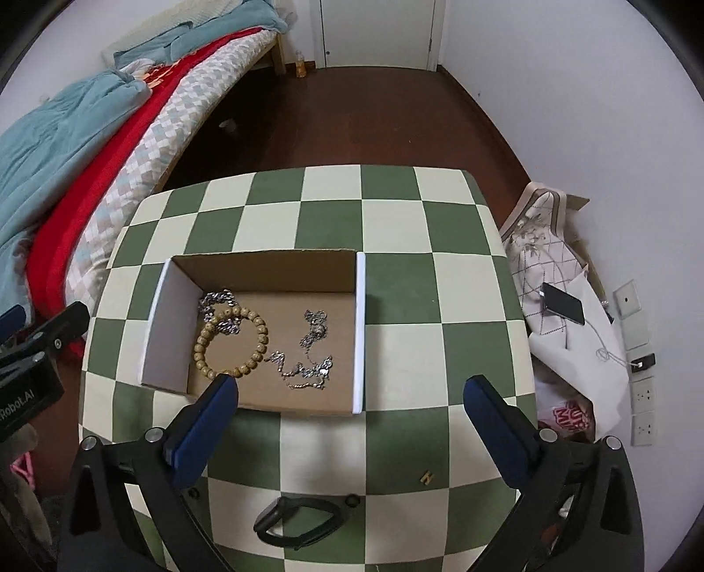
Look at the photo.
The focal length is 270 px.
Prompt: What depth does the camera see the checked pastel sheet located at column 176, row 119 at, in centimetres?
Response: around 47.6 centimetres

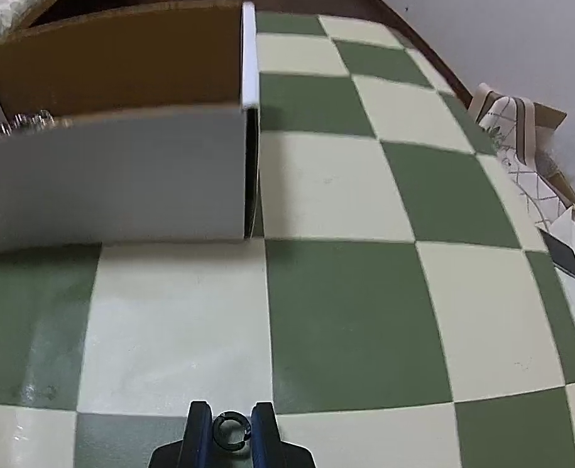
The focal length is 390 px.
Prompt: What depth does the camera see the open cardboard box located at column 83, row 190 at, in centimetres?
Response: around 13.9 centimetres

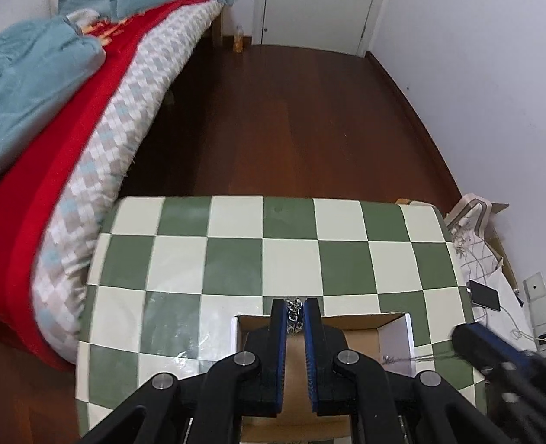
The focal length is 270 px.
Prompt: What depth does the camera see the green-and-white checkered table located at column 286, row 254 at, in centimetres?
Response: around 34.5 centimetres

